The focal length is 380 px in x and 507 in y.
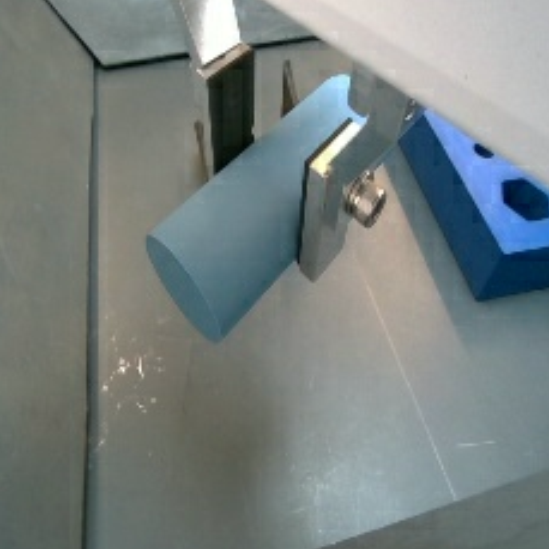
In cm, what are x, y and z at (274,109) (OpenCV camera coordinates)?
(0.0, -15.8, 47.8)

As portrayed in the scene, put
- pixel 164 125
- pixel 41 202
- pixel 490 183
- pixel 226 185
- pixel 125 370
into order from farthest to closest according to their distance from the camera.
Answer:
pixel 164 125 → pixel 490 183 → pixel 41 202 → pixel 125 370 → pixel 226 185

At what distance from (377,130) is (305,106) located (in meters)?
0.055

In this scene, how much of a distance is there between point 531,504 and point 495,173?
21.5cm

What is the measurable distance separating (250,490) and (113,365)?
13.4cm

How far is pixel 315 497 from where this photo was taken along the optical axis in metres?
0.259

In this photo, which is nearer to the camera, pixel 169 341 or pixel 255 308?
pixel 169 341

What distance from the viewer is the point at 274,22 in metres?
0.547

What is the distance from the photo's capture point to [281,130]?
0.491 ft

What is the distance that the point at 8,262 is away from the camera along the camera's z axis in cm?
27.5

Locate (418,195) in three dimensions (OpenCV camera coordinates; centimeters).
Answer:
(15.5, -6.4, 41.2)

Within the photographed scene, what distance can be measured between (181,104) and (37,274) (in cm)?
25.9

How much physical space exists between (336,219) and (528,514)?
21.7 centimetres

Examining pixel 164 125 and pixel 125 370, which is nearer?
pixel 125 370

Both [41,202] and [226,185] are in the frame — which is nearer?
[226,185]

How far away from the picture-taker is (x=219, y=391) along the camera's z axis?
293 millimetres

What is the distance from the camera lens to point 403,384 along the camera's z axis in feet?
0.999

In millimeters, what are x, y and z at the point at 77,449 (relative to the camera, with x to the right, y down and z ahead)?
(-138, 92, 252)

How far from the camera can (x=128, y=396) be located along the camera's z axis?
28.7 centimetres

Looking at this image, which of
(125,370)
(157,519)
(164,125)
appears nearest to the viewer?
(157,519)

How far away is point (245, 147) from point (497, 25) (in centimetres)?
11.3

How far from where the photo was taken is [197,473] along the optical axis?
0.861 feet

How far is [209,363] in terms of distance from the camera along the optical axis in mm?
304
